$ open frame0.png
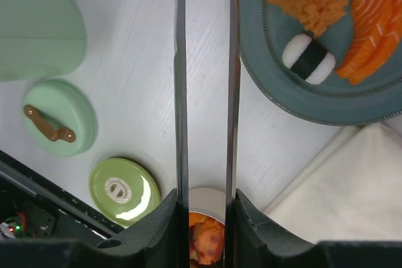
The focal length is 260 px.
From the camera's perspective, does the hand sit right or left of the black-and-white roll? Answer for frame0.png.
left
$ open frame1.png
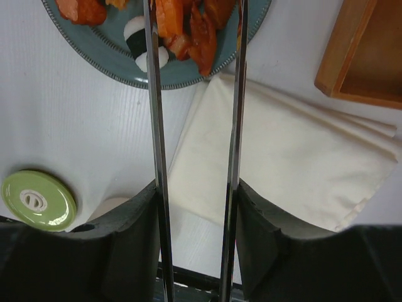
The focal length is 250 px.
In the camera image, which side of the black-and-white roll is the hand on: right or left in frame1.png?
right
